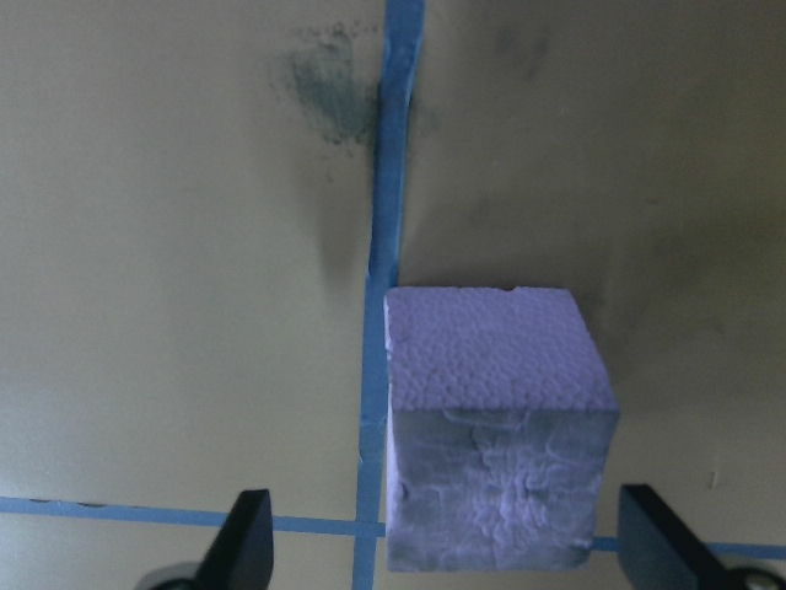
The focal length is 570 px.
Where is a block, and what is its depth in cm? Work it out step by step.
Location: (504, 411)
Opposite edges: (389, 429), (615, 428)
Span in the image = sqrt((615 - 389)^2 + (429 - 428)^2) = 226 px
Actual span: about 5.5 cm
Depth = focal length * actual span / span in the image = 570 * 5.5 / 226 = 13.9 cm
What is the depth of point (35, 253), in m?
0.182
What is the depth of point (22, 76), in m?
0.154
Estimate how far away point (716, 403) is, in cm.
20.9
